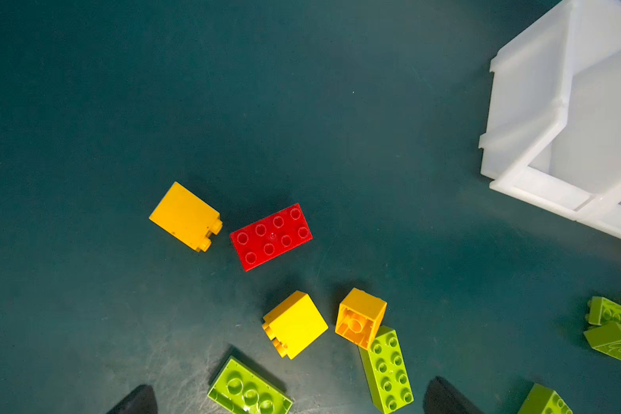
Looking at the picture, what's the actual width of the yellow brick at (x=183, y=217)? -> 4.2 cm
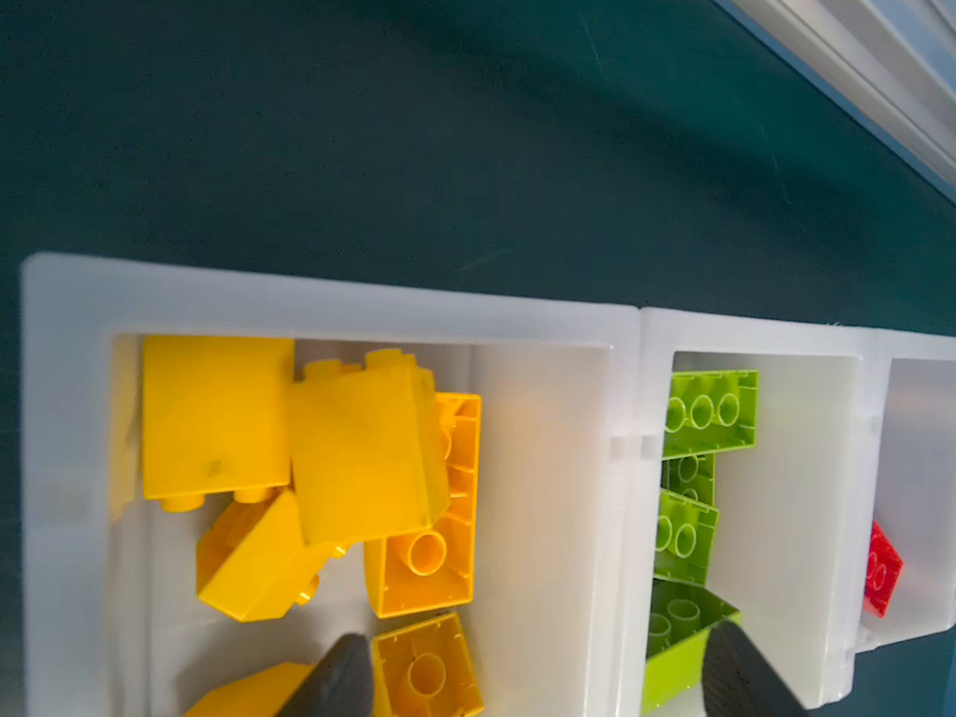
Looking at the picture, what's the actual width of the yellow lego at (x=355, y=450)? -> 4.0 cm
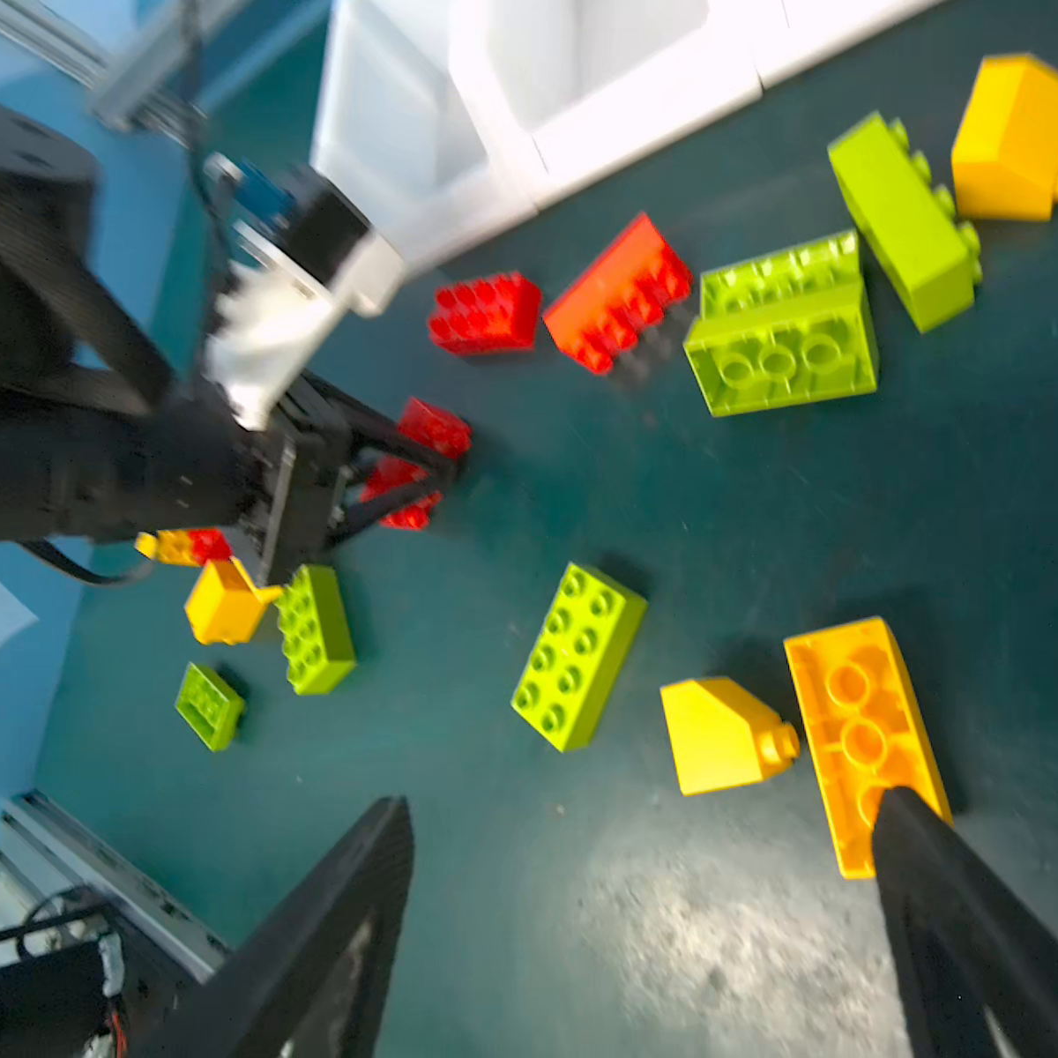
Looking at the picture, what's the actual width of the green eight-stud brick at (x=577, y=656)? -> 3.7 cm
